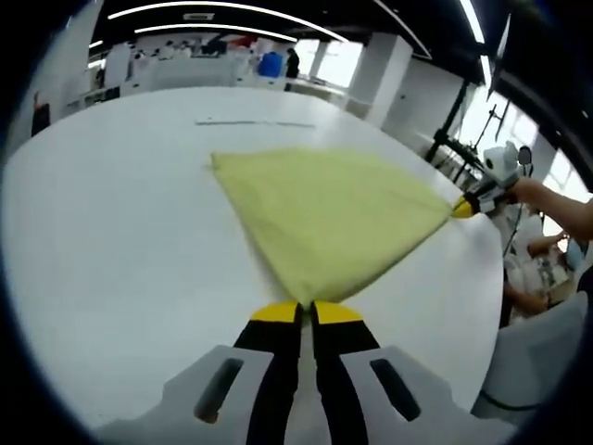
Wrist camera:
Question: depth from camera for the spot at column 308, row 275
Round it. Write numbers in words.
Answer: fourteen centimetres

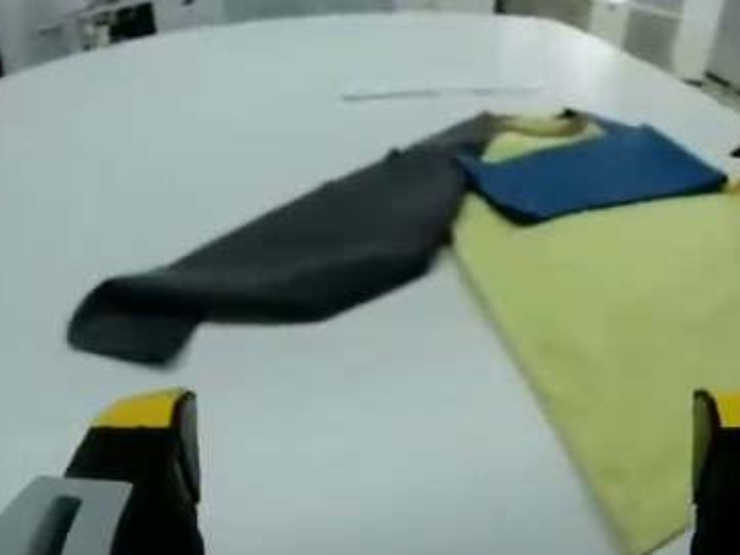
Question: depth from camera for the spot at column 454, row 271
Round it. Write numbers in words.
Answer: twenty-eight centimetres

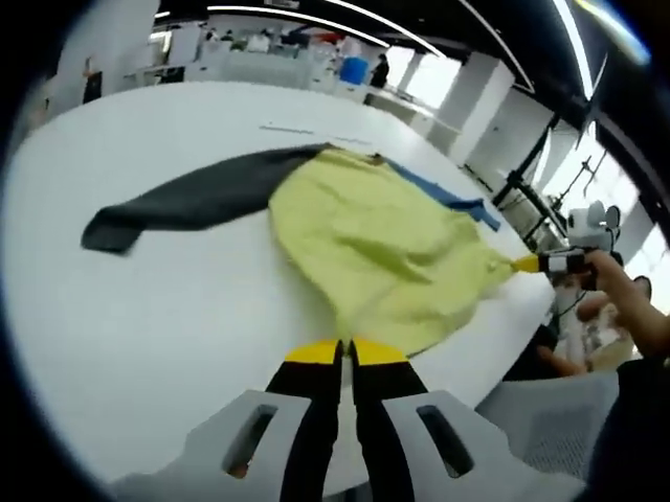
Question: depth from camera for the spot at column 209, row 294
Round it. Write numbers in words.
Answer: sixteen centimetres

